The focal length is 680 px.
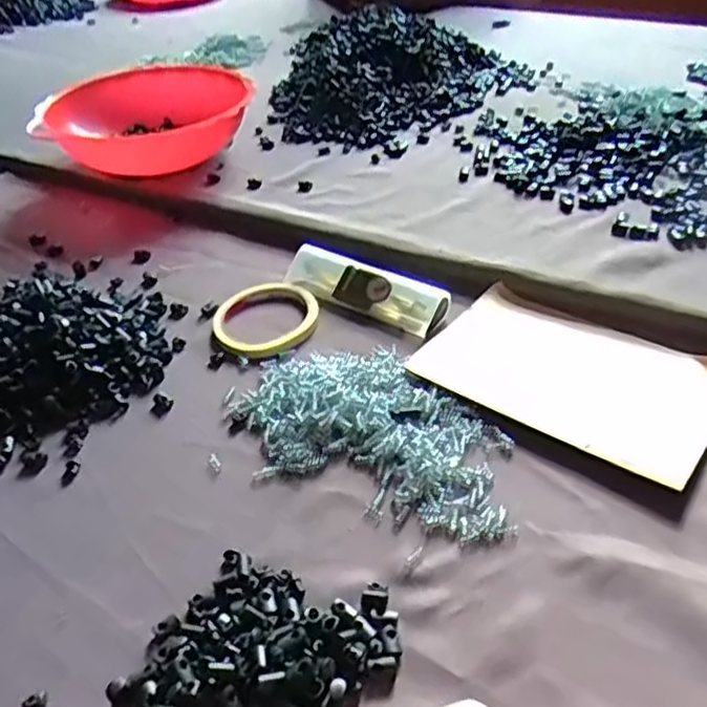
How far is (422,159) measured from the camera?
2.734ft

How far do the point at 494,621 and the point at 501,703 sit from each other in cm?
4.4

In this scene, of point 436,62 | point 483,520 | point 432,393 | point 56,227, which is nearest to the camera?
point 483,520

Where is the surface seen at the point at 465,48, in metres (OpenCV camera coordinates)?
(0.175, -0.477, 1.069)

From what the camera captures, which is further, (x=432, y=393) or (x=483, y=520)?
(x=432, y=393)

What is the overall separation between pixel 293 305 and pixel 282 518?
9.45 inches

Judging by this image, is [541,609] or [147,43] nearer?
[541,609]

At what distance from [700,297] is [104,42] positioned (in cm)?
126.8

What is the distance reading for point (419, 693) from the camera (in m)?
0.344

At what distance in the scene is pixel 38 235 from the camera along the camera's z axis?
0.743 m

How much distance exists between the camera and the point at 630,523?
0.418 meters

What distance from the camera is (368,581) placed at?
39.1 cm

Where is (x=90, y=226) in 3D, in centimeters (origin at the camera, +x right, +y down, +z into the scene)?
(-29.9, -14.5, 77.6)

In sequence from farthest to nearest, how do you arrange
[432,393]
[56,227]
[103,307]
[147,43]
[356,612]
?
[147,43] > [56,227] > [103,307] > [432,393] > [356,612]

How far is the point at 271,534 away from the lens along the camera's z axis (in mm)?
420

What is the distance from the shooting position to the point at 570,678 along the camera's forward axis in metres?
0.347

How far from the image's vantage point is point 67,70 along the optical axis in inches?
49.29

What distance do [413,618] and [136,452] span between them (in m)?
0.233

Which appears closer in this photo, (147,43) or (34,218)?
(34,218)

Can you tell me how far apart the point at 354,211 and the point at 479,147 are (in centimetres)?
20.9

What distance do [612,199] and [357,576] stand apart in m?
0.502

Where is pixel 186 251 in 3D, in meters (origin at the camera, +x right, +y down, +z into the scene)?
(-0.175, -0.107, 0.714)

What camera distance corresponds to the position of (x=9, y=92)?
46.57 inches
